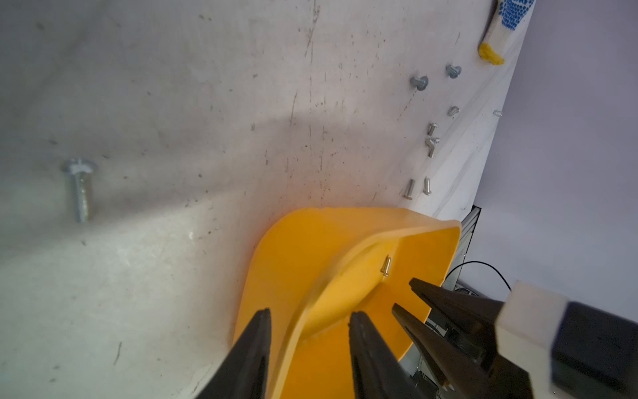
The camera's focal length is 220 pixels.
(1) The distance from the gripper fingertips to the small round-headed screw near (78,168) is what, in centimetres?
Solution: Roughly 10.5 centimetres.
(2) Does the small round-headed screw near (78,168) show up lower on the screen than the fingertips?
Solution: No.
